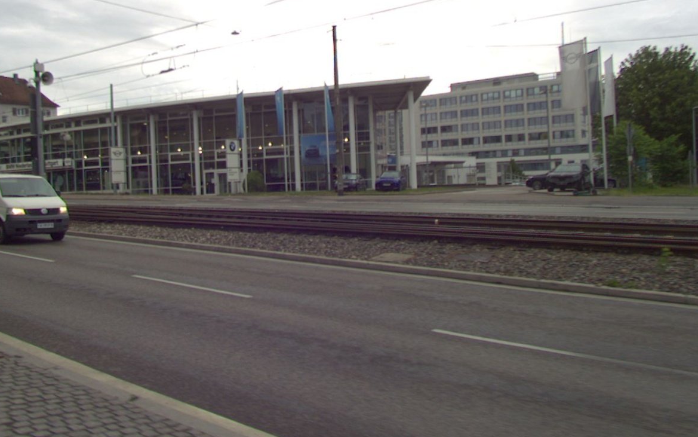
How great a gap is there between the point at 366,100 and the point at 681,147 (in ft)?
84.0

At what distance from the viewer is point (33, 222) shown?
16.8 metres

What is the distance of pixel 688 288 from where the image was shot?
9.54 meters

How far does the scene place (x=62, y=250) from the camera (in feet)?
49.8

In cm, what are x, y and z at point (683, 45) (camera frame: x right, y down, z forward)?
(2788, -1429, 5348)

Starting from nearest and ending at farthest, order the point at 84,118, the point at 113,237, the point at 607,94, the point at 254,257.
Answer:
1. the point at 254,257
2. the point at 113,237
3. the point at 607,94
4. the point at 84,118

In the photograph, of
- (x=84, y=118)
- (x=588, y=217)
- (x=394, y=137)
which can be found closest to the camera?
(x=588, y=217)

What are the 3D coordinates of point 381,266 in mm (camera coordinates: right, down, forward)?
(609, 907, 12085)

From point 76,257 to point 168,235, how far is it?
4049mm

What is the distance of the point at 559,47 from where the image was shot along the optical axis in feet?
112

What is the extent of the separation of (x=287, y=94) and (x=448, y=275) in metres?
43.3

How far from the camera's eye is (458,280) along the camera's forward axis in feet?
36.0

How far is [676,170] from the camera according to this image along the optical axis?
47.1 m

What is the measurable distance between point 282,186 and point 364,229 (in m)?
40.7

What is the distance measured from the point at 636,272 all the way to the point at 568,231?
5851 millimetres

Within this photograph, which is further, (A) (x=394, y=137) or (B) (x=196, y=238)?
(A) (x=394, y=137)

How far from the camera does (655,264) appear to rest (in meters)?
11.0

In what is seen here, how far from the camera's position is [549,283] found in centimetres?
1039

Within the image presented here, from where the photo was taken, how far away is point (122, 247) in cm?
1594

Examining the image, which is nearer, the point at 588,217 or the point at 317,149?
the point at 588,217

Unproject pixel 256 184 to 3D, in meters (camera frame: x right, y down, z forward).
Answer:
(-8.15, -2.85, 51.33)

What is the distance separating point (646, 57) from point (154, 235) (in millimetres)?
49566

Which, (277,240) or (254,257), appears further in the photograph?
(277,240)
